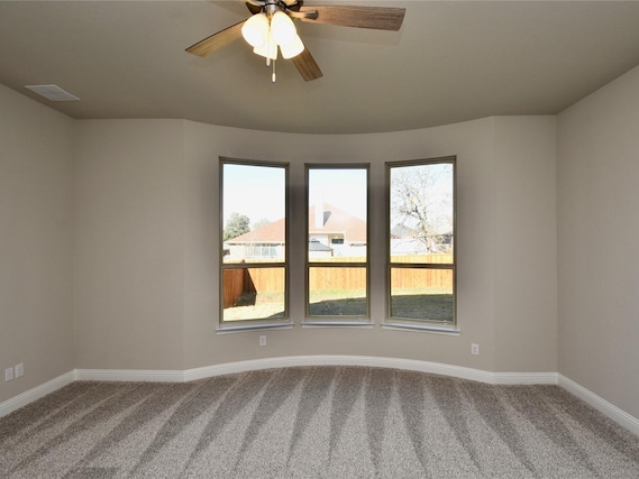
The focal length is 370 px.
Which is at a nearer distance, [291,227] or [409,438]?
[409,438]

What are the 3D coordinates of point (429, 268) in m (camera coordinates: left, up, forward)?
(-1.27, -0.33, 4.22)

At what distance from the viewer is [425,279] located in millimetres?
4242

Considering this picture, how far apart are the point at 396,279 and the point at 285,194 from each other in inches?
65.7

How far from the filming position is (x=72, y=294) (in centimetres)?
396

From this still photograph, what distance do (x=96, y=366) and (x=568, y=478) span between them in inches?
168

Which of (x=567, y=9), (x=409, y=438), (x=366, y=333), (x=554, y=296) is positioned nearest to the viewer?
(x=567, y=9)

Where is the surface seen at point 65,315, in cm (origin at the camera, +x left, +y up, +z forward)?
(260, -78, 388)

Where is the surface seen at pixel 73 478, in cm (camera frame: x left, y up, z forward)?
(152, -148, 234)

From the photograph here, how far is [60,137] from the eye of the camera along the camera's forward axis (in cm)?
380

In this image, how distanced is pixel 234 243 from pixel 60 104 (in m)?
2.11

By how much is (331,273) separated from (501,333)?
1959mm

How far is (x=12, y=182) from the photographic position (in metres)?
3.29

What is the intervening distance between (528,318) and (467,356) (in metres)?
0.74

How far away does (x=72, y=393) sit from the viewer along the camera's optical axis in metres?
3.66

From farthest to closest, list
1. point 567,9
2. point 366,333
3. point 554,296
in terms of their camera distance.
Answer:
point 366,333 > point 554,296 > point 567,9

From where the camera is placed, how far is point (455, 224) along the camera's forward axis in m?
4.07

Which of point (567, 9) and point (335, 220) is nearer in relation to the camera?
point (567, 9)

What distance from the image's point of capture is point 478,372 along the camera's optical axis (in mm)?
3842

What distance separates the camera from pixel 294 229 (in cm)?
445

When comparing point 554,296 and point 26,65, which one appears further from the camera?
point 554,296

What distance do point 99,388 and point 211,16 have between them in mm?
3564

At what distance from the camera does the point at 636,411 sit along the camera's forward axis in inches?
108
